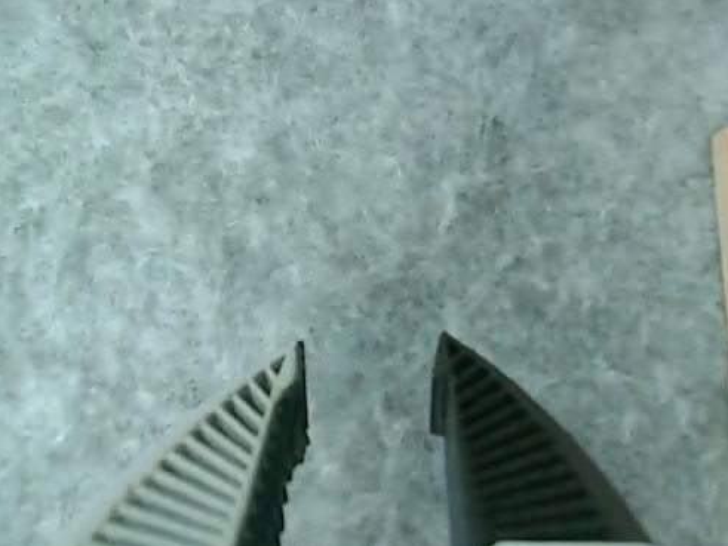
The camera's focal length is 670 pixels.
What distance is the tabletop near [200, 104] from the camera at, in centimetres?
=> Looks like 15.9 centimetres.
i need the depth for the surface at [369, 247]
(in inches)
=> Roughly 6.1 inches from the viewpoint.
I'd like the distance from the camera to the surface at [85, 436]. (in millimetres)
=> Somewhere near 151 millimetres.
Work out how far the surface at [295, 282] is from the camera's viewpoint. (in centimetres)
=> Its depth is about 15.4 centimetres.
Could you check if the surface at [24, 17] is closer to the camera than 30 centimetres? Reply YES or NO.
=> YES
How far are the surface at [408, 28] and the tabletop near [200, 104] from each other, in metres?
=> My estimate is 0.052 metres.
